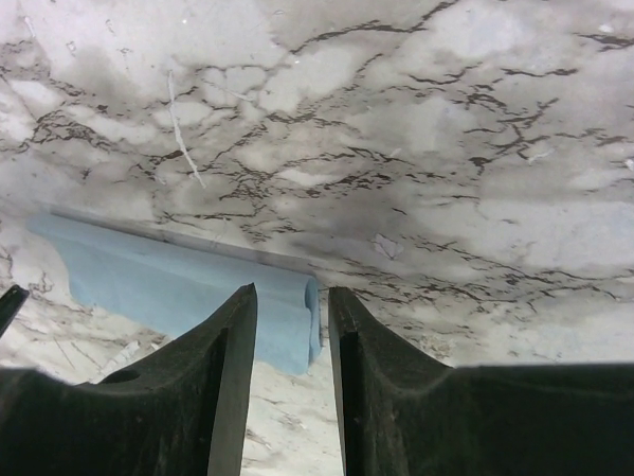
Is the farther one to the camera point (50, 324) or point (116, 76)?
point (50, 324)

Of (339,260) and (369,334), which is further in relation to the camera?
(339,260)

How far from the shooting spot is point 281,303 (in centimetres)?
17.4

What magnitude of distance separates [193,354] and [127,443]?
35mm

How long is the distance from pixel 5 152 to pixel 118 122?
7.4 centimetres

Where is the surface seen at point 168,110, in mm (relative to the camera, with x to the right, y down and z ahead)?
(-52, -45, 146)

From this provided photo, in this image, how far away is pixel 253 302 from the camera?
0.443ft

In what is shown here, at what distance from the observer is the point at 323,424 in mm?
227

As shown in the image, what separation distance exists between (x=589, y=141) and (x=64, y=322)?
0.289 m

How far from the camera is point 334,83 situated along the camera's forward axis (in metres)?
0.122

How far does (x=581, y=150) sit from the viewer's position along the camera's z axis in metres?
0.111

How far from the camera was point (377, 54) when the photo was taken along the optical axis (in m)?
0.114

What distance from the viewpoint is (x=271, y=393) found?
8.92 inches

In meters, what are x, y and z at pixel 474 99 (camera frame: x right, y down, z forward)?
(0.042, -0.037, 0.112)

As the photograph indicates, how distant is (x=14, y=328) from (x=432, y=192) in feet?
1.014

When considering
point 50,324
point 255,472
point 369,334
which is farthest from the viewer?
point 255,472

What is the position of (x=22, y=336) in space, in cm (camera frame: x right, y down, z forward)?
(-21.3, 7.1, 29.4)

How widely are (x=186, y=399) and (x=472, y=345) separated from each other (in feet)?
0.418

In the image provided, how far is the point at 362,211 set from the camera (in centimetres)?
14.3

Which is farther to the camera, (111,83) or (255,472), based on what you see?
(255,472)

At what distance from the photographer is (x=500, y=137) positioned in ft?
0.379

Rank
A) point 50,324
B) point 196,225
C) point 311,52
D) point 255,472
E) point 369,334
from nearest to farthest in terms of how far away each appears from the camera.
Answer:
point 369,334, point 311,52, point 196,225, point 50,324, point 255,472

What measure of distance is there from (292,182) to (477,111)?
63mm
